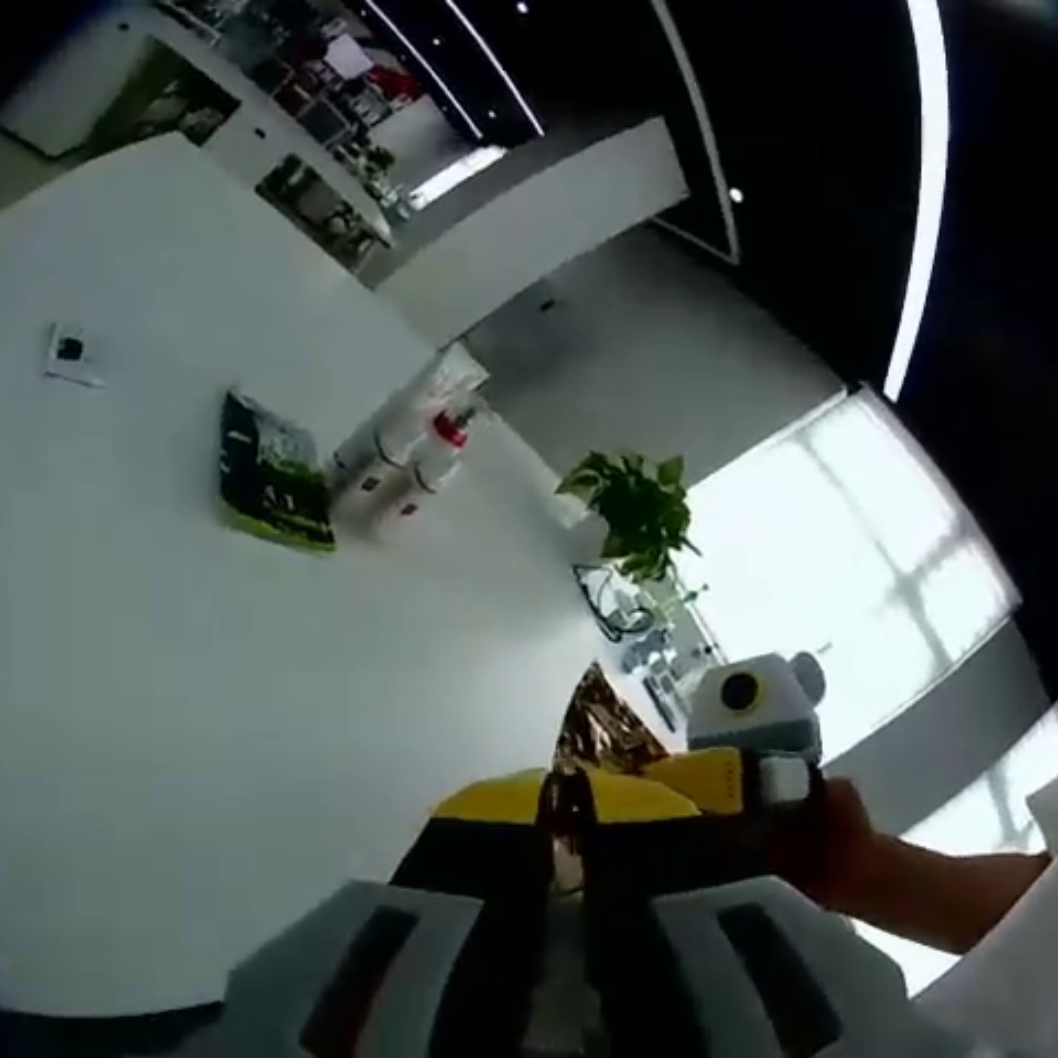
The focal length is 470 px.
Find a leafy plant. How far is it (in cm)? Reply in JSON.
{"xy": [642, 505], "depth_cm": 115.9}
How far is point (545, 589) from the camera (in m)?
0.853
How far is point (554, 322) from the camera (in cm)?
329.9
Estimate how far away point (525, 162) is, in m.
2.083
